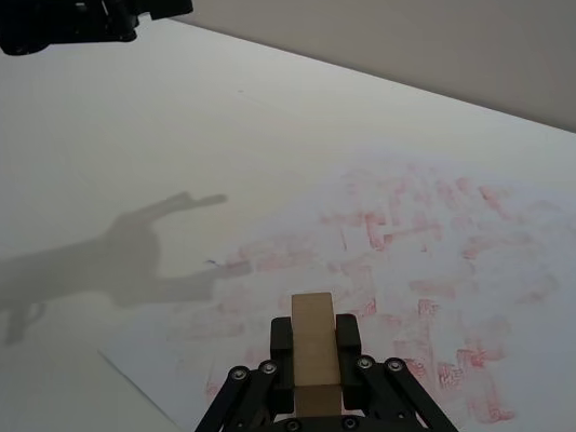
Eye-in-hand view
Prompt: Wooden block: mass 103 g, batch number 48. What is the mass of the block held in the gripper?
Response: 103 g

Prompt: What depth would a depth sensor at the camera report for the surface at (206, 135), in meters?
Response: The depth is 0.425 m.

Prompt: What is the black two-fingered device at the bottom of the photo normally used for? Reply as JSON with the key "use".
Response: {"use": "gripping and holding objects"}

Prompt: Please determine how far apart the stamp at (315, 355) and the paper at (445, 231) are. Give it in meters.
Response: Roughly 0.179 m in a straight line.

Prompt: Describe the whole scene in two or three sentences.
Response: A black gripper at the bottom holds a light brown wooden block above a white sheet covered in faint red marks. The sheet lies on a pale surface, where a grey shadow shaped like a gripper falls on the left. Part of another black device shows at the top left.

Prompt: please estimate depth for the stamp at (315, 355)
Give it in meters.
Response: I'd say 0.153 m.

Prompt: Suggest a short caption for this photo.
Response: Robot gripper holding a block over red-marked paper

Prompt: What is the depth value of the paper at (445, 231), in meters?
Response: Maybe 0.296 m.

